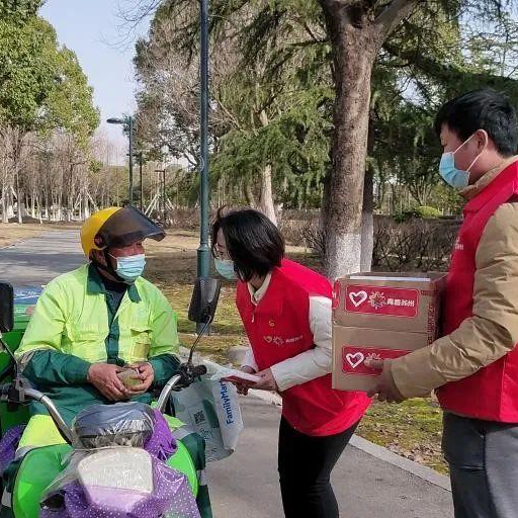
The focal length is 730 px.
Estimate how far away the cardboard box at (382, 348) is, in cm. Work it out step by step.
Endpoints: (332, 331), (432, 339)
Physical size: about 33.0 cm
Size in the image = sqrt((432 - 332)^2 + (339 - 331)^2) = 100 px
Depth = focal length * physical size / size in the image = 730 * 33.0 / 100 = 240.9 cm
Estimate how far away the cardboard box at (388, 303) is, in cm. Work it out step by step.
Endpoints: (334, 296), (439, 304)
Physical size: about 34.0 cm
Size in the image = sqrt((439 - 334)^2 + (304 - 296)^2) = 105 px
Depth = focal length * physical size / size in the image = 730 * 34.0 / 105 = 236.4 cm
